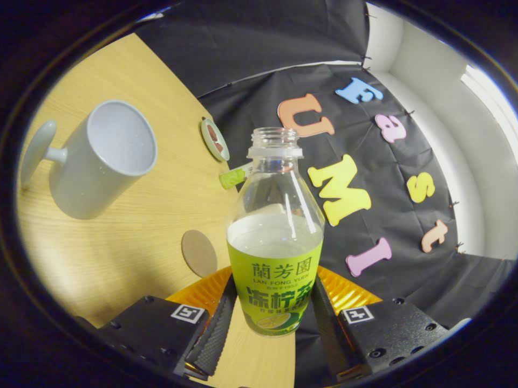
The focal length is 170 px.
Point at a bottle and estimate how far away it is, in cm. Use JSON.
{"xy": [274, 232], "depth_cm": 9.2}
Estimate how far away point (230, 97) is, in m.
0.897
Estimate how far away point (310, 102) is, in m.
0.886
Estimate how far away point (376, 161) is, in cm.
82.9
